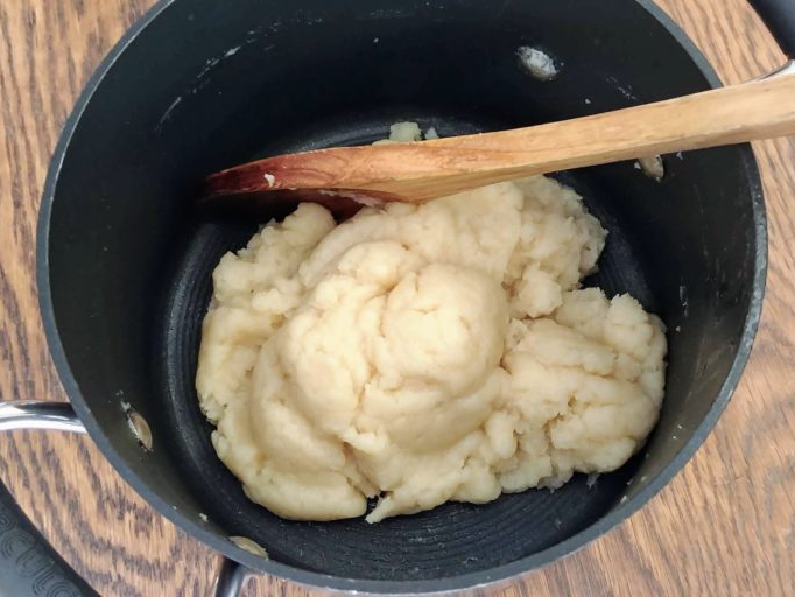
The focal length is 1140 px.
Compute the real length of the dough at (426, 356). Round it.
A ruler laid along the dough at (426, 356) would read about 17 centimetres.
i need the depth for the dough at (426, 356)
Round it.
Looking through the camera, the dough at (426, 356) is about 39 centimetres away.
